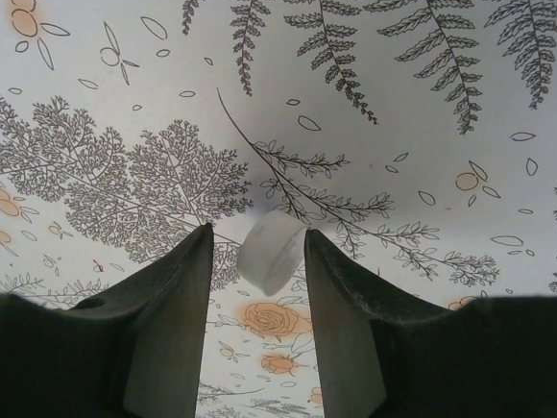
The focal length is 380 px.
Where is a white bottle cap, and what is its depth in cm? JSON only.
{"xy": [271, 255], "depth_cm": 13.9}
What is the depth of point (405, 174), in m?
0.13
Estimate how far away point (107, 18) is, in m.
0.12
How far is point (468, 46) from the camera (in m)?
0.11
